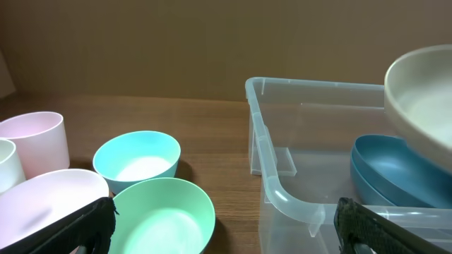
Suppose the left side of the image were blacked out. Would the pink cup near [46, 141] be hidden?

Yes

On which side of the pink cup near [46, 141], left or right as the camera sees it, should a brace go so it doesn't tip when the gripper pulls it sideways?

Right

